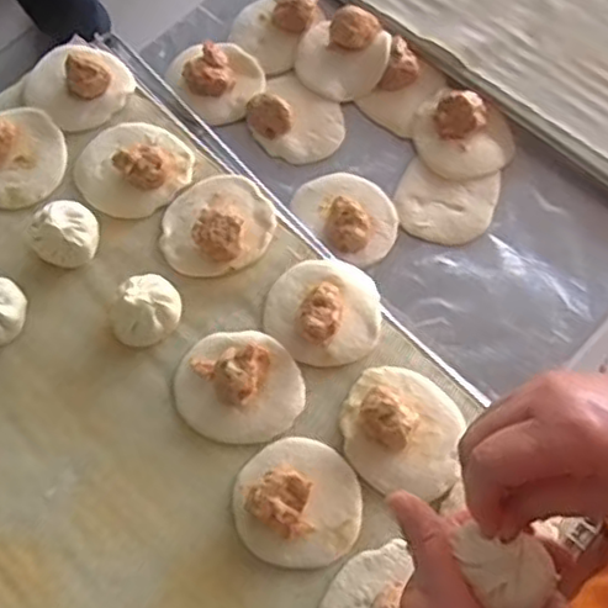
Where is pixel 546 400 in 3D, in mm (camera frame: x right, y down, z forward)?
(114, 45, 370)

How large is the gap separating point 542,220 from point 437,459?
24.8 cm

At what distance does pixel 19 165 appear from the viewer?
642mm

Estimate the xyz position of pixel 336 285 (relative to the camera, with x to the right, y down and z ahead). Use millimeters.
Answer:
(25, -15, 606)

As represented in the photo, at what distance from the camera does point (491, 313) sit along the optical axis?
657mm

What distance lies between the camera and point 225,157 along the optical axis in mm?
674

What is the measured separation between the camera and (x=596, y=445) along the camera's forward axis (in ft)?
1.15

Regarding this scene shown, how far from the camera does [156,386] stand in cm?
59.1

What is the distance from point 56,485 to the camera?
1.875ft

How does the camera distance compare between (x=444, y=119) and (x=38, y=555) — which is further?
(x=444, y=119)

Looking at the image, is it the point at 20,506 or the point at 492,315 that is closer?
the point at 20,506

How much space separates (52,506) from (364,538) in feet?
0.76

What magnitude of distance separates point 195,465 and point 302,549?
9.7cm

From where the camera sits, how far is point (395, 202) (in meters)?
0.69

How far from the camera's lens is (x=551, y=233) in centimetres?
68.7

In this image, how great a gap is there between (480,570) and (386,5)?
55.4cm

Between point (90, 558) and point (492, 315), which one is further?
point (492, 315)

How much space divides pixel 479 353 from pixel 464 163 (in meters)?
0.18

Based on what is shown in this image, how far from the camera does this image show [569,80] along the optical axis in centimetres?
71.2

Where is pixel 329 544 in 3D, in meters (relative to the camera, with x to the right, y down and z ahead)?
(0.018, 0.170, 0.555)

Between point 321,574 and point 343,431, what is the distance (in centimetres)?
10.0
